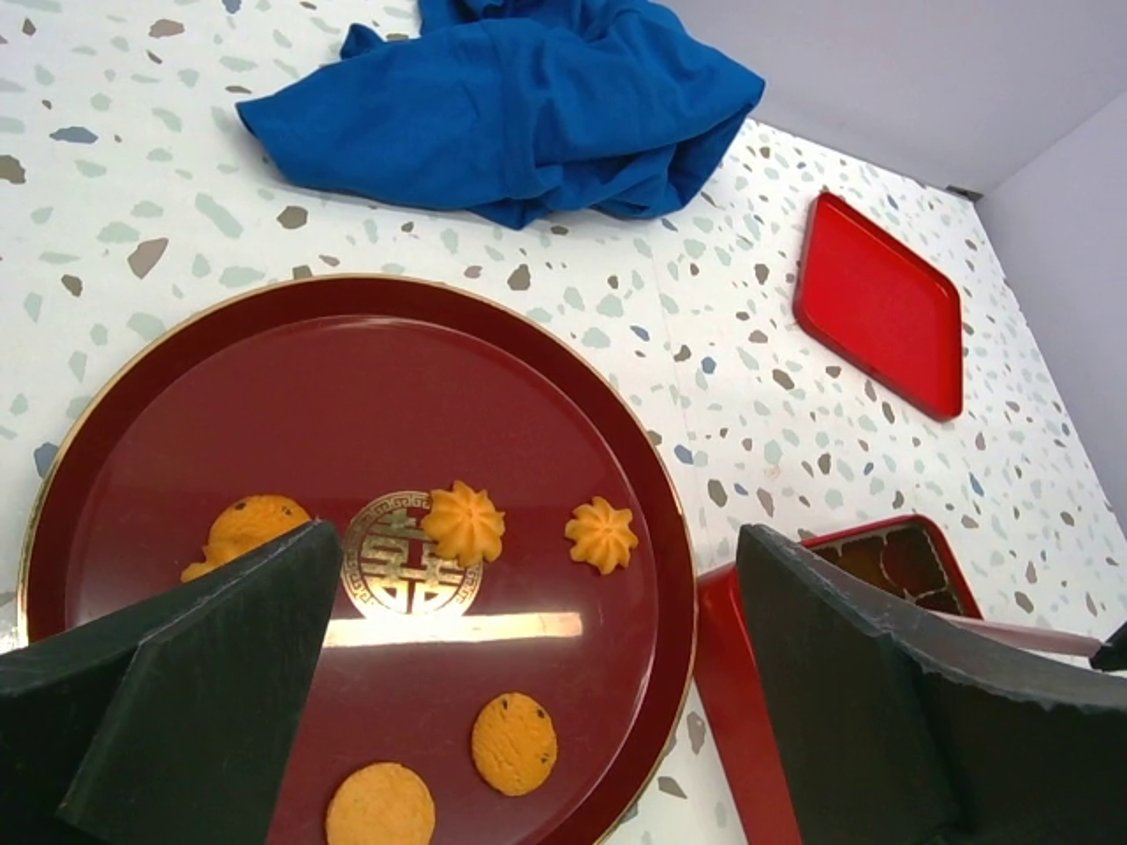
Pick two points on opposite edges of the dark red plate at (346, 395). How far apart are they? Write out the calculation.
Real size ~ 29.7 cm
Opposite edges: (137, 358), (644, 784)
Size in the image = sqrt((644 - 137)**2 + (784 - 358)**2) = 662 px
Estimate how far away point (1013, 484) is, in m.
0.608
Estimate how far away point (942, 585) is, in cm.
43.5
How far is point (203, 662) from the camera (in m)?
0.092
